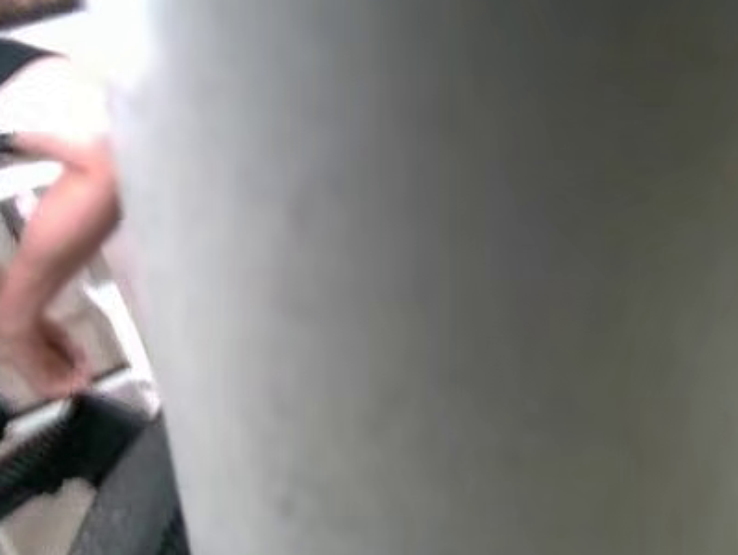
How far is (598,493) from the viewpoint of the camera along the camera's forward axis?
0.052 metres

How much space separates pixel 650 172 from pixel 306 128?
20 mm

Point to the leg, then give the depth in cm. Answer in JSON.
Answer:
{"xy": [515, 250], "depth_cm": 4.4}

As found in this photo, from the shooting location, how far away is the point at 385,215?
44 millimetres

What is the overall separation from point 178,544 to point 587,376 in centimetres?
4.0

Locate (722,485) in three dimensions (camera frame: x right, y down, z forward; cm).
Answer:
(2.4, 1.4, 5.2)

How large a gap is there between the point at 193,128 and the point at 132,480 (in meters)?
0.039

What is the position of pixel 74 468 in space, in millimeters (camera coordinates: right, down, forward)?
(-71, 46, 181)

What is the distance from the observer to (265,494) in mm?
57

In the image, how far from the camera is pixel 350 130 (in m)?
0.043

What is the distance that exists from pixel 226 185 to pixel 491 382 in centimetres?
2.1

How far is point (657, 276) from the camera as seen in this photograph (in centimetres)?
4.4

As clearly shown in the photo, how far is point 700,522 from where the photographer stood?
5.4cm

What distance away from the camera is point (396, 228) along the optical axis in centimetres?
4.4

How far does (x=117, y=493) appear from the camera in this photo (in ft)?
0.230
